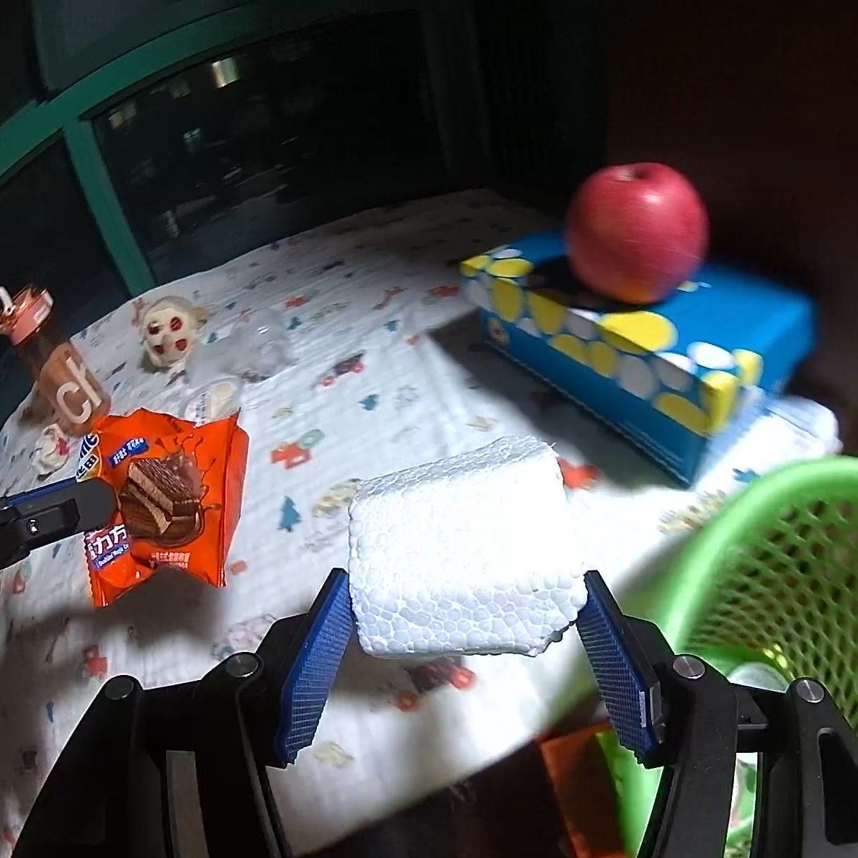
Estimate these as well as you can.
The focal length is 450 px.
The real-world width of the foam block at [462, 547] is close to 2.3 inches.
The estimated distance from the cloth at [395, 382] to the blue tissue box at [678, 375] is 9.3 inches.
Looking at the foam block at [462, 547] and the blue tissue box at [678, 375], what sits nearer the lens is the foam block.
Between the cloth at [395, 382] and the green basket at [839, 573], the one lying at greater depth is the cloth.
